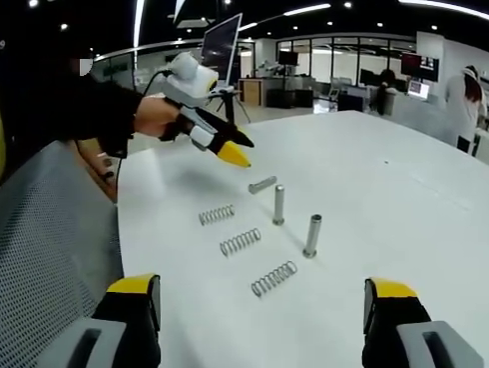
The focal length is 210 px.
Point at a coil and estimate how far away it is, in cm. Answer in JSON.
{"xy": [211, 216], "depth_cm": 31.1}
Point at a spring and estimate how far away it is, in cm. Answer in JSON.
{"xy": [274, 278], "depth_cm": 21.7}
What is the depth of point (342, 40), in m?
4.667
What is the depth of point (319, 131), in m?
0.687
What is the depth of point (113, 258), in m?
0.247
